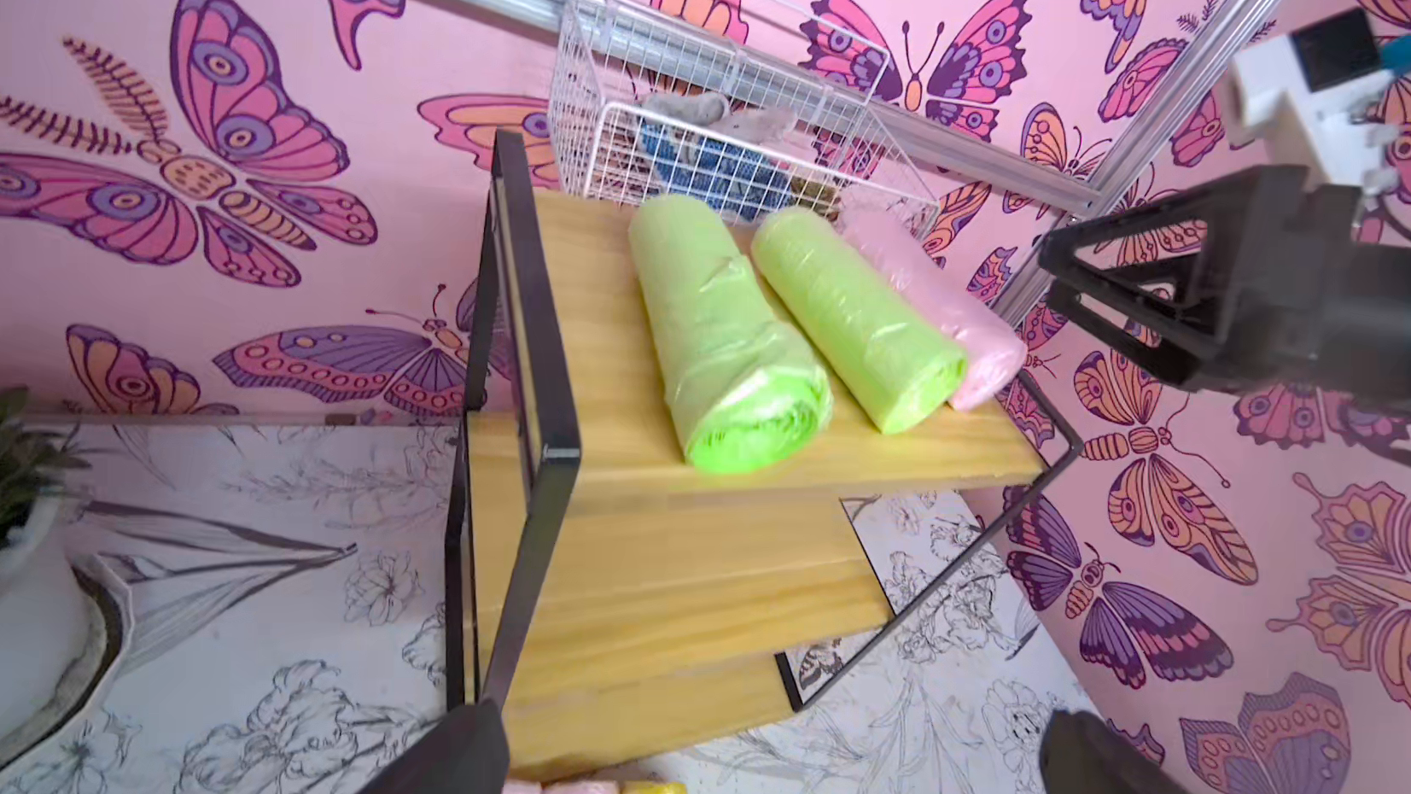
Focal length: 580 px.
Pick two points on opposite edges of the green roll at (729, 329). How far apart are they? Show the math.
True size ≈ 12.9 cm
Edge pixels: (690, 197), (770, 464)
Size in pixels = sqrt((770 - 690)^2 + (464 - 197)^2) = 279 px
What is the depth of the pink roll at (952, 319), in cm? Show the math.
True size ≈ 13.7 cm
Edge pixels: (881, 208), (998, 390)
Size in pixels = sqrt((998 - 881)^2 + (390 - 208)^2) = 216 px
Depth = focal length * true size / size in pixels = 580 * 13.7 / 216 = 36.8 cm
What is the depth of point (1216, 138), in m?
0.66
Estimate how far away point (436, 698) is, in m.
0.44
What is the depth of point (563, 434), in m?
0.18
